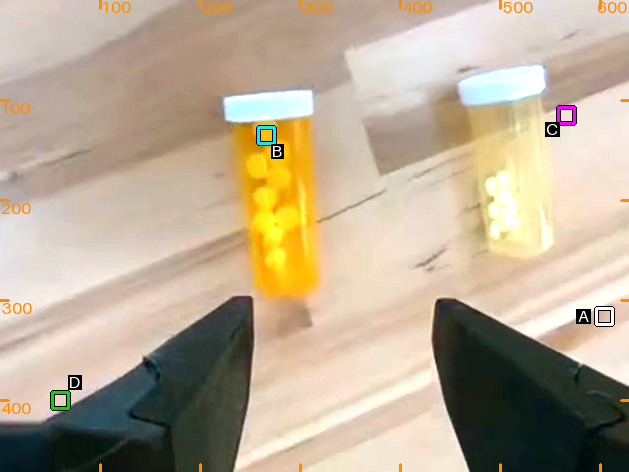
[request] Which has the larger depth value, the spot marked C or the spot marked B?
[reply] spot marked C
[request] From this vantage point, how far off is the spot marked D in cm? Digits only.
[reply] 17.5
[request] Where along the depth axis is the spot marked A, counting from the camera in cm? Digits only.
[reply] 22.0
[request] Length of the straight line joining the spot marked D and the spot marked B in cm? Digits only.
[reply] 11.5
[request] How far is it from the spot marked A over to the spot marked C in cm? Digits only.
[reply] 8.8
